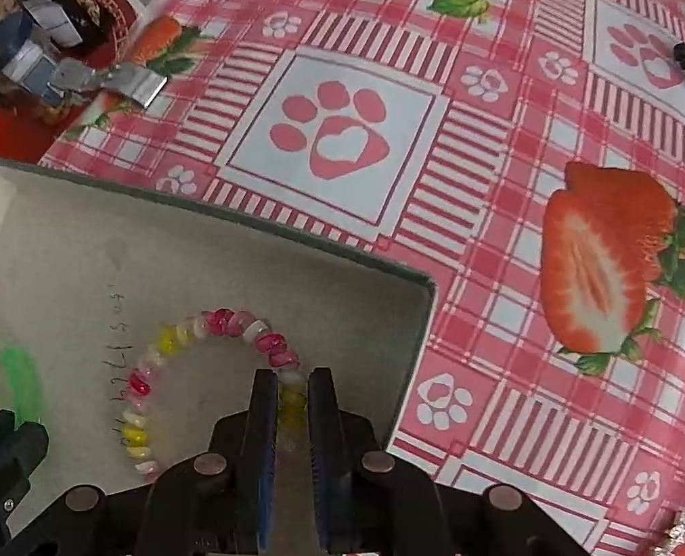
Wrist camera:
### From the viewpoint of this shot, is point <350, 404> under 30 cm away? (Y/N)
Y.

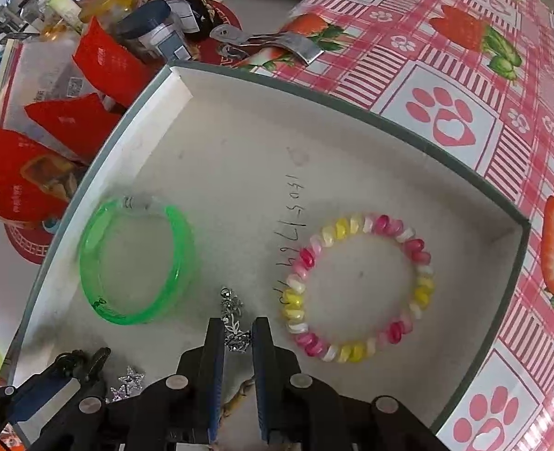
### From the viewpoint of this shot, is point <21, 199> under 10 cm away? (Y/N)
N.

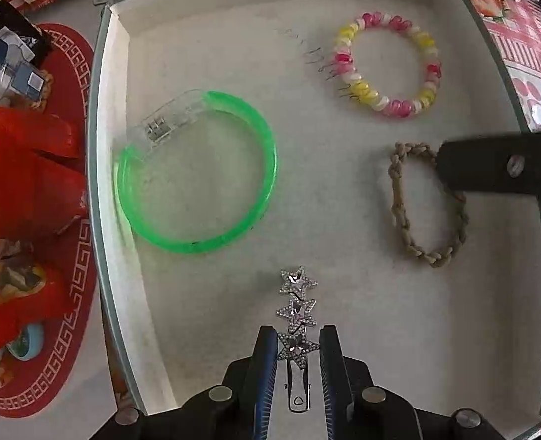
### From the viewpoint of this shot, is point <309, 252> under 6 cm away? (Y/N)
N.

